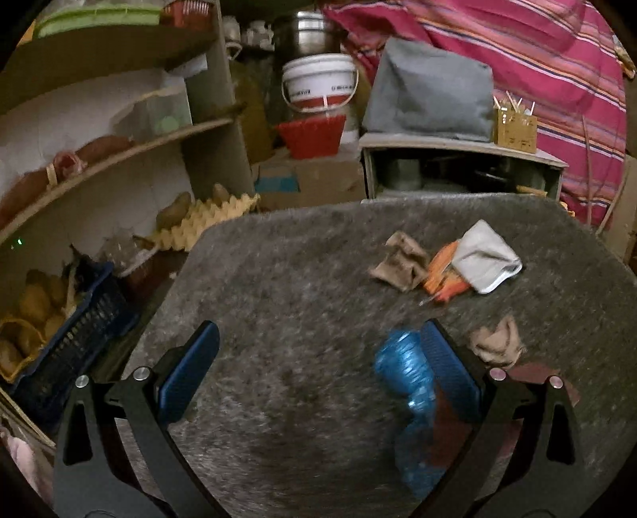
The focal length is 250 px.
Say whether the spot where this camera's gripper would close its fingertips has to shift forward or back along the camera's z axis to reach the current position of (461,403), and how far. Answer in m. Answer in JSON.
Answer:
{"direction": "back", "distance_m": 0.068}

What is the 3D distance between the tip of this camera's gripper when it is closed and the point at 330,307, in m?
0.112

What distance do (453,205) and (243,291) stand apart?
1.163 feet

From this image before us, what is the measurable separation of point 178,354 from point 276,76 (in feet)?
3.578

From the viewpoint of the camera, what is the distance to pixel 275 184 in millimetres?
744

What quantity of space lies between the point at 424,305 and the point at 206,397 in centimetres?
21.7

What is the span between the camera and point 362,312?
228 mm

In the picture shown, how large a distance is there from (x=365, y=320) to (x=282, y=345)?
0.261 ft

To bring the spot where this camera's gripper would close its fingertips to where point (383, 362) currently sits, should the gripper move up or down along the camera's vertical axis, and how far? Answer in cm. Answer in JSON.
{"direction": "down", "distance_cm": 4.2}

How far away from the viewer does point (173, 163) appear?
70.7cm

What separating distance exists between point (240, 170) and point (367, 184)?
1.365 ft

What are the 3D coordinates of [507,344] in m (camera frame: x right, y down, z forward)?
(0.136, 0.065, 0.130)

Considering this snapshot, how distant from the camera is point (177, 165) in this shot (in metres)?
0.728

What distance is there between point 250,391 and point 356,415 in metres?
0.086

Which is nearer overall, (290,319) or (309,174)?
(290,319)

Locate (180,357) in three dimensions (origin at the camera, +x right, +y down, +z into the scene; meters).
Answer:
(-0.051, 0.038, 0.075)

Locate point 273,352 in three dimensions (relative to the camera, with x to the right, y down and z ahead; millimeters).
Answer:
(-40, 86, 204)

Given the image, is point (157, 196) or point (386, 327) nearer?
point (386, 327)

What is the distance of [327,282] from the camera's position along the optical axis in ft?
0.892

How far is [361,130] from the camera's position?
92.5 cm

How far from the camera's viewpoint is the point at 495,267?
21.4 centimetres

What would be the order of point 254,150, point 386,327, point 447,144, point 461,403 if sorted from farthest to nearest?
point 254,150 → point 447,144 → point 386,327 → point 461,403

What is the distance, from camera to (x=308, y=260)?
12.08 inches

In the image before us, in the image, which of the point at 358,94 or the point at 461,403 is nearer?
the point at 461,403

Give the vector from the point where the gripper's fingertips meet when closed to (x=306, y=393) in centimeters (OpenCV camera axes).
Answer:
(-0.9, 7.2, 3.7)

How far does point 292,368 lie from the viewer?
18.8cm

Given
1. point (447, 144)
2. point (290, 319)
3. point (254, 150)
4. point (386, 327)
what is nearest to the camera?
point (386, 327)
